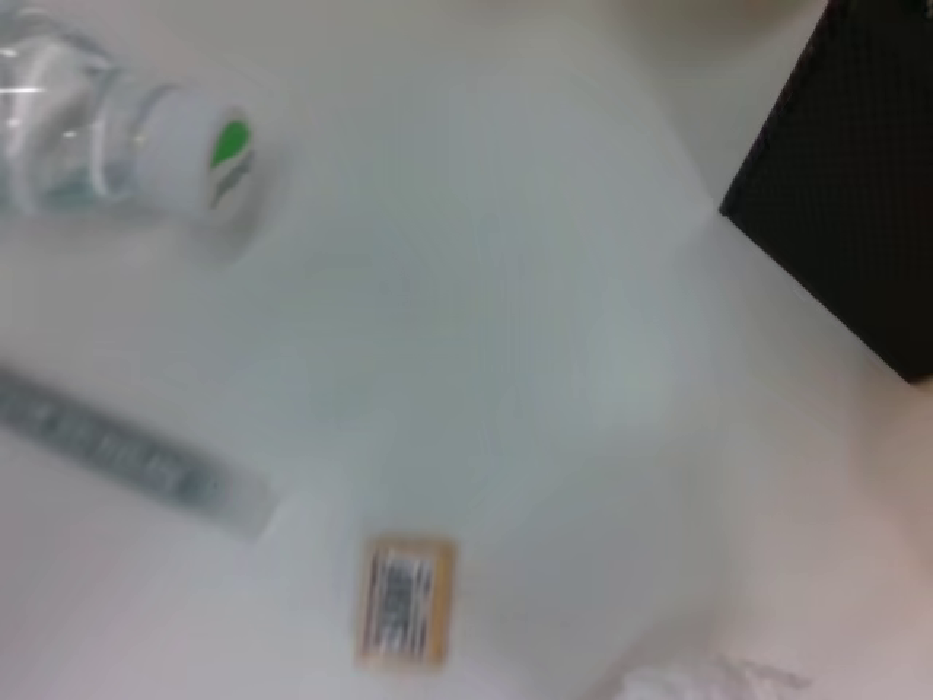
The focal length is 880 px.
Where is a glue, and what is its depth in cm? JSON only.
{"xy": [117, 444], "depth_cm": 23.6}
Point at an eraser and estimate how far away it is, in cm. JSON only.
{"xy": [406, 600], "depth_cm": 22.4}
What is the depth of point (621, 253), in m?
0.244
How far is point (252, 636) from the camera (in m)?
0.233
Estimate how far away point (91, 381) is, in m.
0.248
